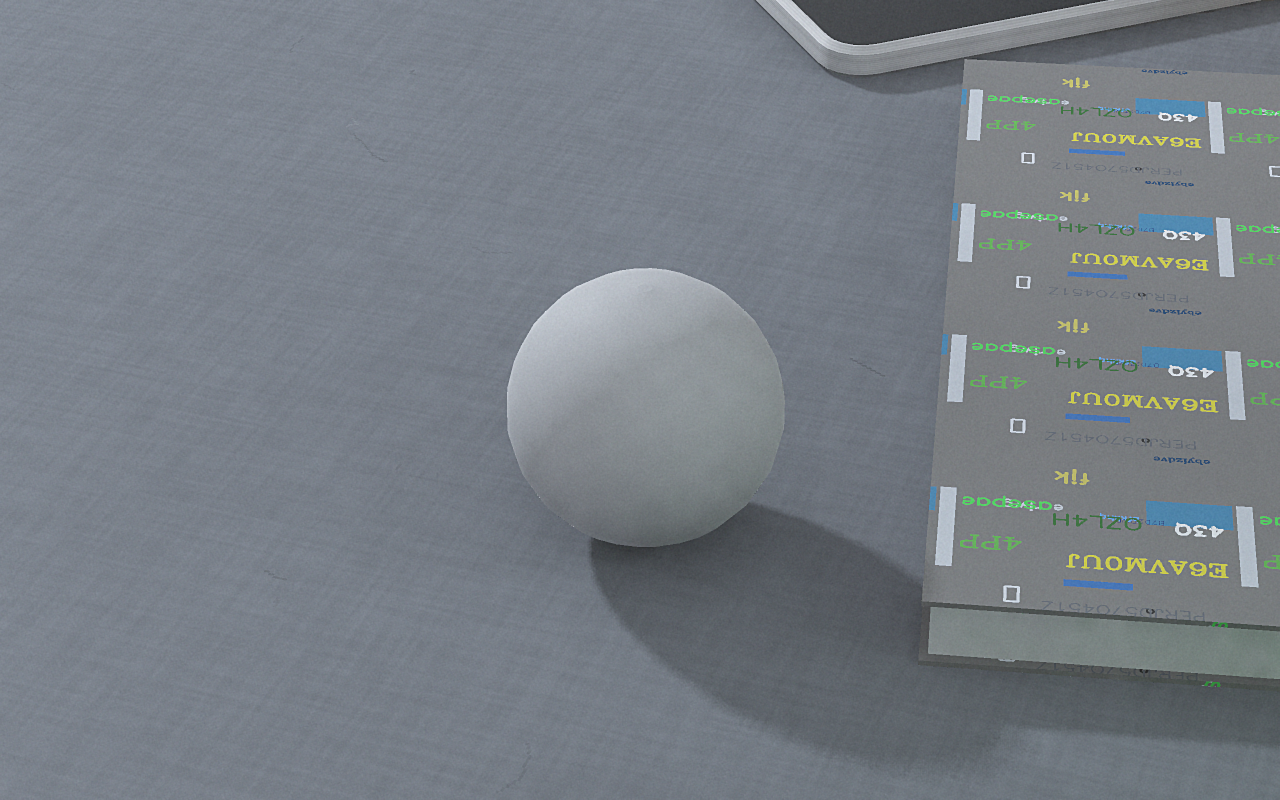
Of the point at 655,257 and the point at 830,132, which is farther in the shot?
the point at 830,132

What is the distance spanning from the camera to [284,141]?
0.656 meters

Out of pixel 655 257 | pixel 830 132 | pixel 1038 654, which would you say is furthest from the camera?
pixel 830 132

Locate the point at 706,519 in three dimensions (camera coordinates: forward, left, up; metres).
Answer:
(0.511, -0.011, -0.020)

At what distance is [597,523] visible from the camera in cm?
51.0

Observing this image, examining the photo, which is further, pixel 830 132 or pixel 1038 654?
pixel 830 132

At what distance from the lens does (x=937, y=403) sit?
21.36 inches

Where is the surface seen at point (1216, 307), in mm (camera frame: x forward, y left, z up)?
(570, -109, 18)

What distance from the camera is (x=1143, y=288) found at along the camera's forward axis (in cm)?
57.6

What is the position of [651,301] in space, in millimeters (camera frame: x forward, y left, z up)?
(506, -2, 17)

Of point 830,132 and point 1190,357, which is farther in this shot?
point 830,132

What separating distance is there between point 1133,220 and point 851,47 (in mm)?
103

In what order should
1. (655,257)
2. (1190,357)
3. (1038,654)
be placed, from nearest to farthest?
(1038,654) < (1190,357) < (655,257)

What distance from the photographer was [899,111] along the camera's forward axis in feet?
2.187

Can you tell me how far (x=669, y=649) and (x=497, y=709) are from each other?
0.032m

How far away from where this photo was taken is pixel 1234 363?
553 mm

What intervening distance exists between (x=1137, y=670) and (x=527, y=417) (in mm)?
110

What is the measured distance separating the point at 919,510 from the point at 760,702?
62 millimetres

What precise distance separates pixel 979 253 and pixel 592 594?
0.394 ft

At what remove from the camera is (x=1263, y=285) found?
1.892 ft

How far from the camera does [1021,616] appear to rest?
49.4cm

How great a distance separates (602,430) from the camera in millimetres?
499

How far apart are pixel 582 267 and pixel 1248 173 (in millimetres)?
138
